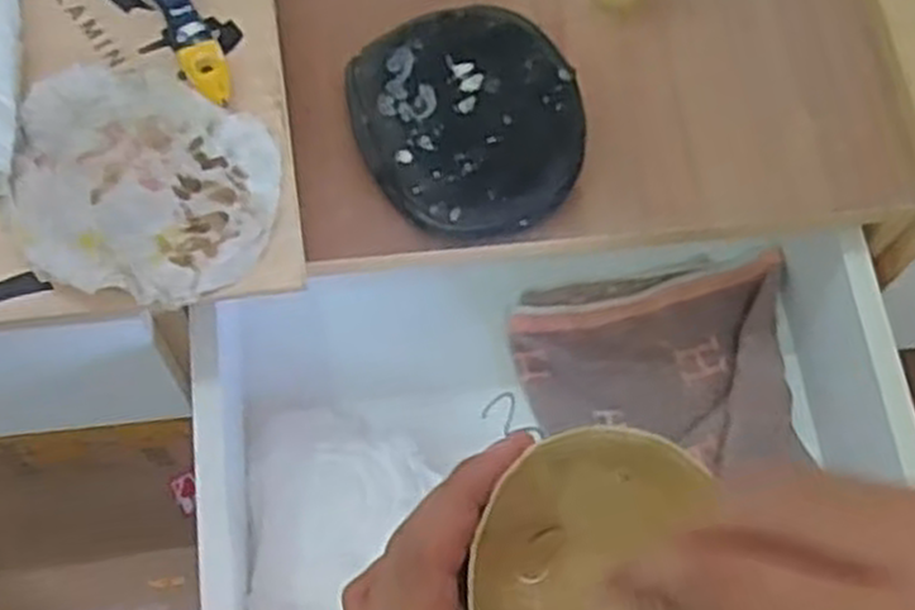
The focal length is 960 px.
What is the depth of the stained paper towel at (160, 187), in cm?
61.3
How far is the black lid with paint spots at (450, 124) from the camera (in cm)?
66.2
